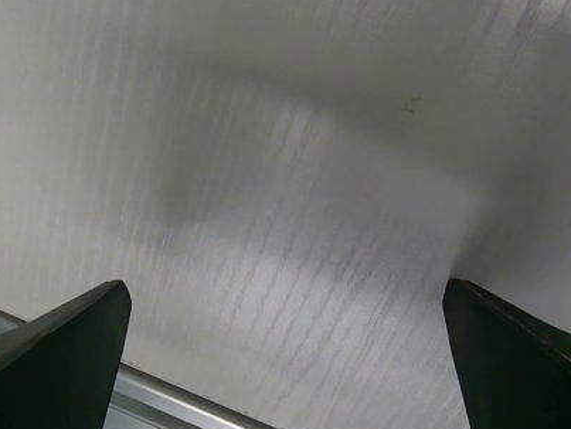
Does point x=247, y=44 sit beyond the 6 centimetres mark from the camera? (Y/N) Y
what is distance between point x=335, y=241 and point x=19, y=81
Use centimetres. 9.7 centimetres
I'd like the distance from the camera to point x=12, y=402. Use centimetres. 8.9 centimetres
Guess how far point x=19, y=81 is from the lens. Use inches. 6.0 inches
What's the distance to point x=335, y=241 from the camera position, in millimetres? 151 millimetres
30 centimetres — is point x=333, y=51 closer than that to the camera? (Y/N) Y
